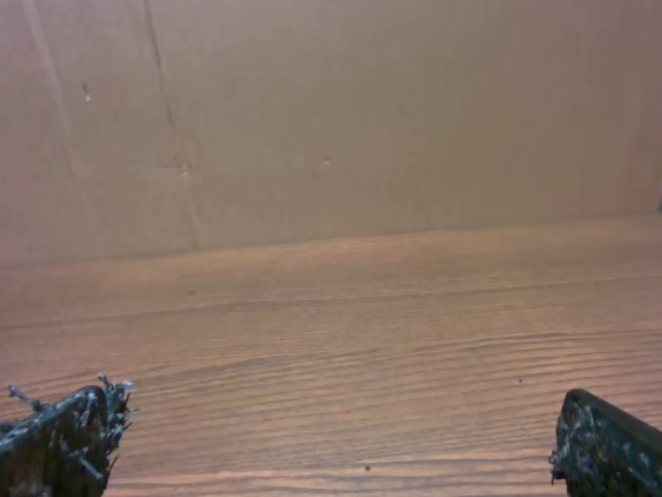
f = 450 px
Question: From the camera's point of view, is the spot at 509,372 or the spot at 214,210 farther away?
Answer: spot at 214,210

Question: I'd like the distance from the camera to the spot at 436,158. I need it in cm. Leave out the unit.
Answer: 60.0

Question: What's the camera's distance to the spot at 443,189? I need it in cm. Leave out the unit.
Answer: 61.9

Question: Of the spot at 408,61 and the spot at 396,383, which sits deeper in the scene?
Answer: spot at 408,61

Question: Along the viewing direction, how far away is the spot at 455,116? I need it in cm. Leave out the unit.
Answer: 57.8

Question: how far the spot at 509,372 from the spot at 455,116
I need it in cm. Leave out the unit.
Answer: 34.6

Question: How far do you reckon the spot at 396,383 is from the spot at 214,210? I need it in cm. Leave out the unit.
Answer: 37.8

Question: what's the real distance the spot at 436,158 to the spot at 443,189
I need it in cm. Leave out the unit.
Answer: 4.7

